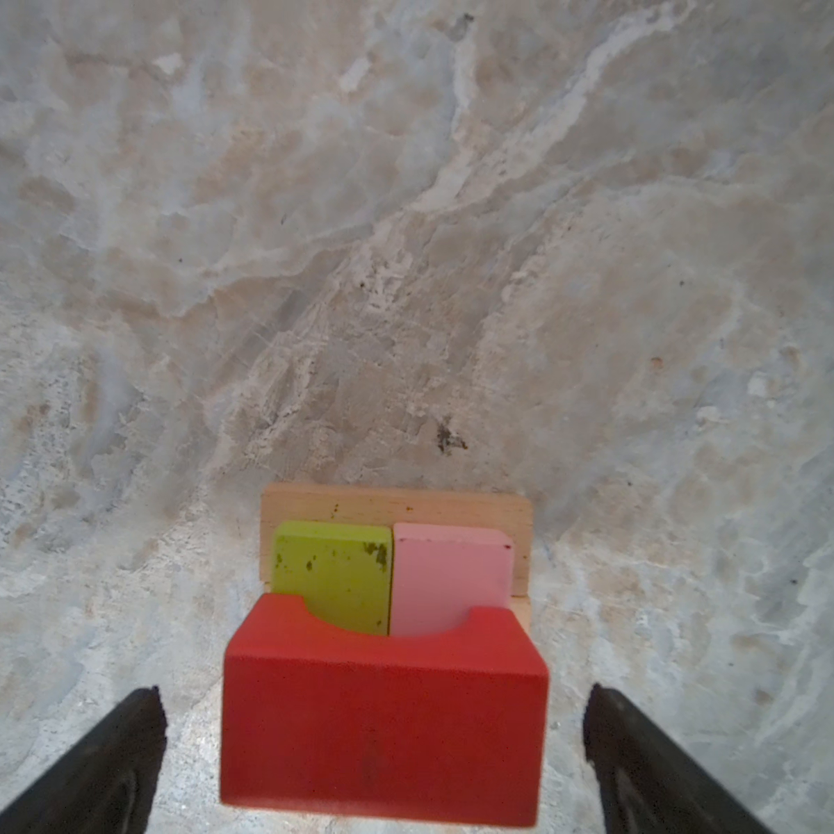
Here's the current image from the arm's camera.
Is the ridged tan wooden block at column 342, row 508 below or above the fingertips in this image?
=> The ridged tan wooden block at column 342, row 508 appears above the fingertips in the image.
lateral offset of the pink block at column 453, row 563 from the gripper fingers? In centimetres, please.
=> 2.1 cm right, roughly.
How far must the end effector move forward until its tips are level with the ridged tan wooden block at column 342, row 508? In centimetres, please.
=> About 4.6 cm along the axis.
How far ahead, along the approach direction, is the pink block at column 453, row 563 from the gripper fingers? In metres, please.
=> Estimated 0.028 m.
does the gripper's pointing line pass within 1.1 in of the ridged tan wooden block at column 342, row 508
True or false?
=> True
